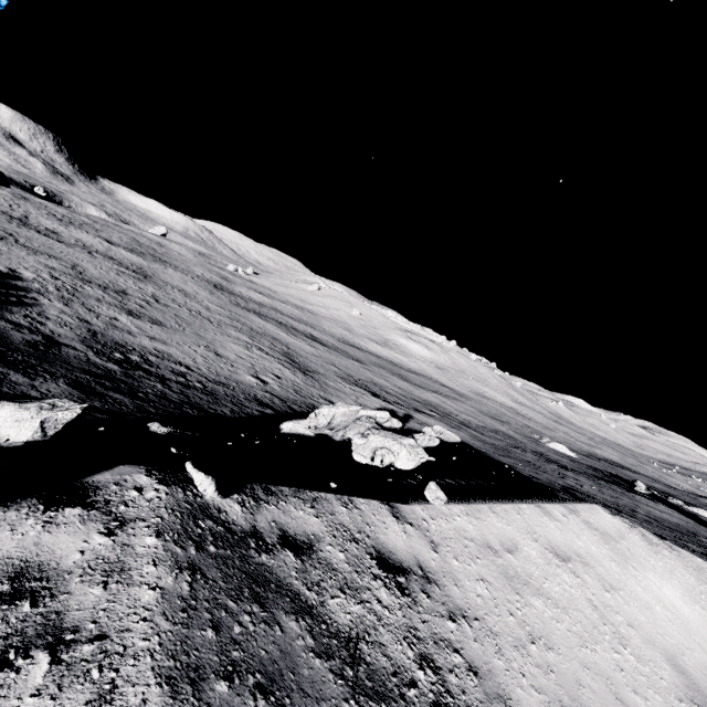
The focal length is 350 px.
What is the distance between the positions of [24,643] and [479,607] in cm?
469

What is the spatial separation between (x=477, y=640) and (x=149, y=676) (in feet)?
12.0

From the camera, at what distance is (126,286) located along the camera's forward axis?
36938 mm

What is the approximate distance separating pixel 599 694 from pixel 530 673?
1096 millimetres

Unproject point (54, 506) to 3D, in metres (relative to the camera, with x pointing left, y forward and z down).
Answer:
(2.67, 3.16, 1.37)

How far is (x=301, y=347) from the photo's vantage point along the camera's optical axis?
47594mm

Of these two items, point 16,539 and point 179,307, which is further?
point 179,307

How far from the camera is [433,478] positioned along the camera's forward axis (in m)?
8.61

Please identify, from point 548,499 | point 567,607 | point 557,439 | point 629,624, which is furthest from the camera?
point 557,439

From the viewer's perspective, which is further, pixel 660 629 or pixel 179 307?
pixel 179 307

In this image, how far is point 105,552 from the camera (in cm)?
282

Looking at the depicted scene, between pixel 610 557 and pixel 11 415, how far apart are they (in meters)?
10.2

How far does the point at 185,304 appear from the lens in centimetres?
4131

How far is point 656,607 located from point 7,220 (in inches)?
2459

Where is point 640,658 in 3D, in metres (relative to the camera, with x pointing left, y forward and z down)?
(-4.31, 5.32, 4.59)

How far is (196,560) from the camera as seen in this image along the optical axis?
3.05 m

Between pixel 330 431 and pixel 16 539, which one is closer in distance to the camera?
pixel 16 539

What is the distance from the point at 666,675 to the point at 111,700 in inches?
294

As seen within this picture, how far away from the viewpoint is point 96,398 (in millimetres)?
12945

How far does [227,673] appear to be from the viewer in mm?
2410

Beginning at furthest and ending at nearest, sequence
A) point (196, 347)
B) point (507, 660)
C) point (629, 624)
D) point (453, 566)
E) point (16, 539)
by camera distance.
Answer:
point (196, 347), point (629, 624), point (453, 566), point (507, 660), point (16, 539)

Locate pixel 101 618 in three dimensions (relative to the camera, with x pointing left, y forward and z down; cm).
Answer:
(170, 238, 178)

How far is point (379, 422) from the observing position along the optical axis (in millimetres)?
9188
